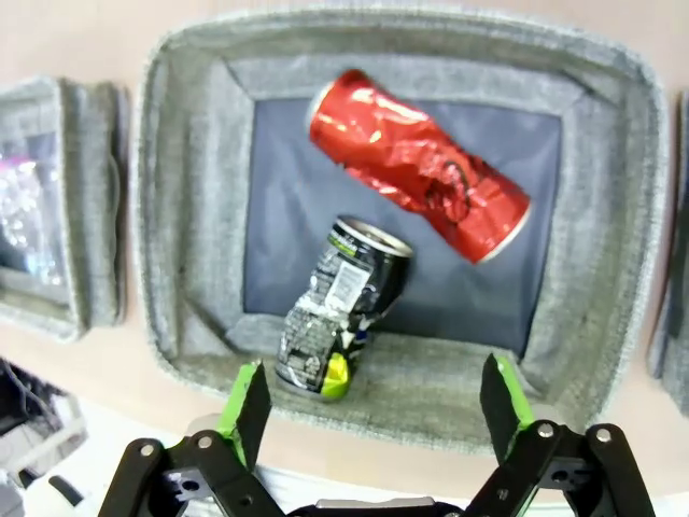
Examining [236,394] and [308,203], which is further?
[308,203]

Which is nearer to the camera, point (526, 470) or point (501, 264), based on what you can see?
point (526, 470)

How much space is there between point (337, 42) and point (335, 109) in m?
0.050

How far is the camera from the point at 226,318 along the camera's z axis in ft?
0.932

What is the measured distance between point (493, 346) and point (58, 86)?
360 millimetres

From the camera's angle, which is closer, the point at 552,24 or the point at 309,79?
the point at 552,24

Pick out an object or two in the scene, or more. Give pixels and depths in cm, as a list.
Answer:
- dented black-and-white can (338,307): 22.8 cm
- red can (420,162): 19.4 cm

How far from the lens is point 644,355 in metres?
0.232

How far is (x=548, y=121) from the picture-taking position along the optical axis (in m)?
0.213

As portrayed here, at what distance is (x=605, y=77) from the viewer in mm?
165

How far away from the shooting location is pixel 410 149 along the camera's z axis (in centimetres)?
19.3

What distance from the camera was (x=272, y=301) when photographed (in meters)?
0.282

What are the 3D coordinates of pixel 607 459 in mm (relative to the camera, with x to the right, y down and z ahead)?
(67, 48, 75)

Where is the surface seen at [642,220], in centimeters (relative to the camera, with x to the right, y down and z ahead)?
(15.0, -2.4, 15.6)

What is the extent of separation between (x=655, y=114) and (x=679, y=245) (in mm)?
121

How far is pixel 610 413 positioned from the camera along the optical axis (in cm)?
24.6

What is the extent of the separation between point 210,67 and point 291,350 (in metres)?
0.197

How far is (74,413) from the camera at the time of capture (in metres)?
1.645
